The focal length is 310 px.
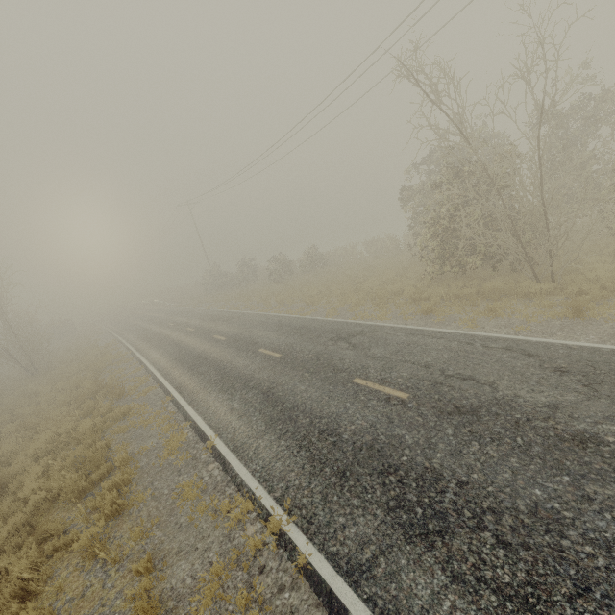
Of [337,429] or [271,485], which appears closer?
[271,485]

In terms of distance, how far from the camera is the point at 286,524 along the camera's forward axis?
5.09 meters

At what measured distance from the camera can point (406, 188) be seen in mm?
18359

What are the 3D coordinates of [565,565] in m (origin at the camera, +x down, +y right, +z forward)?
(2.87, 2.87, 3.42)

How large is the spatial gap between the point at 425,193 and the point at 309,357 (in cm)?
1314

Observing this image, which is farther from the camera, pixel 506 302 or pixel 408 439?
pixel 506 302

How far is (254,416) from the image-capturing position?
27.7 ft

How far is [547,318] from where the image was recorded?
899 centimetres

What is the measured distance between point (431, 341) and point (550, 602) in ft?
21.7

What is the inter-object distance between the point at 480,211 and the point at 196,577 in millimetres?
13729

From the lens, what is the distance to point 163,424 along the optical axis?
10.1 m

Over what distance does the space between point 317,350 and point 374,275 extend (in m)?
10.9

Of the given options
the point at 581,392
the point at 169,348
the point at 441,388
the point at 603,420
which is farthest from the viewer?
the point at 169,348

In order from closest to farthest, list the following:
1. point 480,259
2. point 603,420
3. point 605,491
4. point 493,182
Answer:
point 605,491, point 603,420, point 493,182, point 480,259

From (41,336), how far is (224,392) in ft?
69.9

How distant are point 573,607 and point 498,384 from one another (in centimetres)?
394

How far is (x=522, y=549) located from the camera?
145 inches

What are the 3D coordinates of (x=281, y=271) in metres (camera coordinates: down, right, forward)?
(-3.66, -2.68, 31.22)

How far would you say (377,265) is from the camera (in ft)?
78.0

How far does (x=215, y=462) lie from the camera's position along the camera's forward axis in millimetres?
7371

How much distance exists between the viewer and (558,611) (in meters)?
3.12

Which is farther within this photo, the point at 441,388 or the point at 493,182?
the point at 493,182
